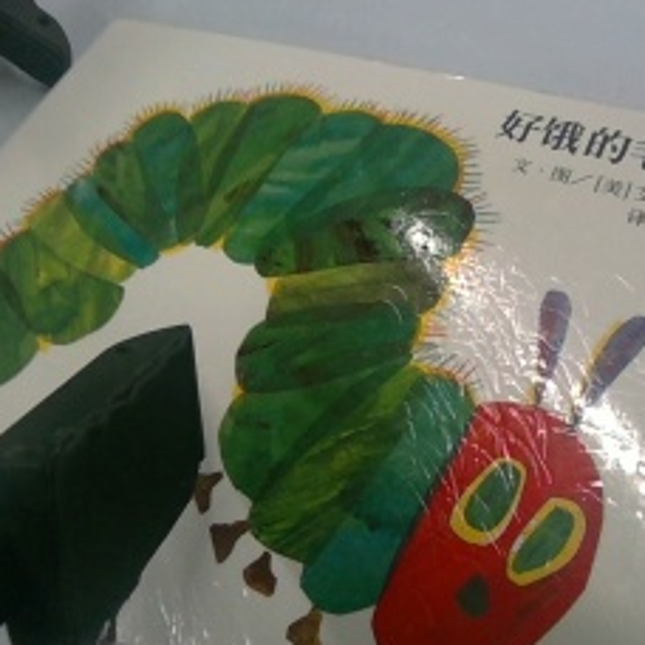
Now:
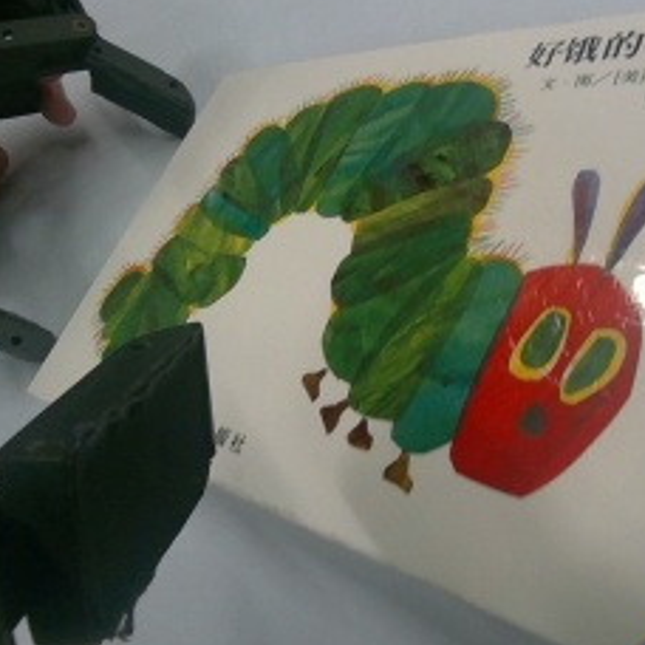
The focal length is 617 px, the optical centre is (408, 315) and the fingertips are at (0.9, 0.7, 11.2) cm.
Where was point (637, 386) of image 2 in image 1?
[589, 592]
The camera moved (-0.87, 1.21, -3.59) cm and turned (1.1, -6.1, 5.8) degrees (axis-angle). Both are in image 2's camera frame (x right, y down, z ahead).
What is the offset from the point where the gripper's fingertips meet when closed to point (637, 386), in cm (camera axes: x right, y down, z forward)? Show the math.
Match in image 1: (589, 592)
Lens distortion: small
Without the rotation = (589, 592) rotated by (-1.1, 6.1, -5.8) degrees = (694, 594)
Shift in y = 594 - 386 = 208 px
Pixels from centre = 594 - 315 = 279 px
Depth = (focal length × move down - pixels from centre × move ahead) / shift = (617 × 1.21 - 279 × (-3.59)) / 208 = (746.57 - (-1001.61)) / 208 = 1748.18 / 208 = 8.4 cm
Right of the camera = (x - centre x) × depth / focal length = (637 - 408) × 8.4 / 617 = 3.1 cm
Down from the camera = (y - centre y) × depth / focal length = (386 - 315) × 8.4 / 617 = 1.0 cm
From the fingertips = (right, down, depth) - fingertips = (3.1, 1.0, 8.4) - (0.9, 0.7, 11.2) = (2.2, 0.3, -2.8) cm
Between the fingers? maybe
